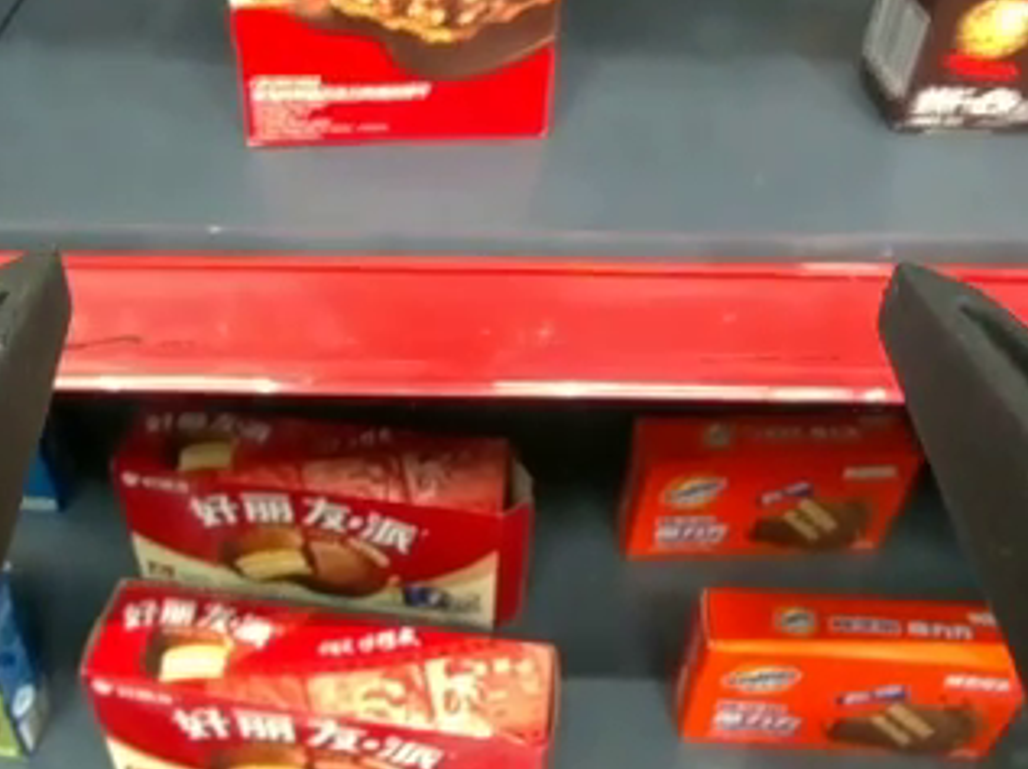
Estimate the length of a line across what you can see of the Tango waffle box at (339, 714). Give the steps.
True span ≈ 22.4 cm
Edges: (81, 674), (545, 747)
Span in pixels = sqrt((545 - 81)^2 + (747 - 674)^2) = 470 px
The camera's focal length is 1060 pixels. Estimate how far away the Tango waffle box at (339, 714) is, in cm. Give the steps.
Distance = focal length * true span / span in pixels = 1060 * 22.4 / 470 = 50.5 cm
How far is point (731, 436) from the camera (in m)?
0.611
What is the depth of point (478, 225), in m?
0.291
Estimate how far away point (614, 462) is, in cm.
71.7
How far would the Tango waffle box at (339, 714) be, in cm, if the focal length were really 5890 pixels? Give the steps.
Distance = focal length * true span / span in pixels = 5890 * 22.4 / 470 = 280.7 cm
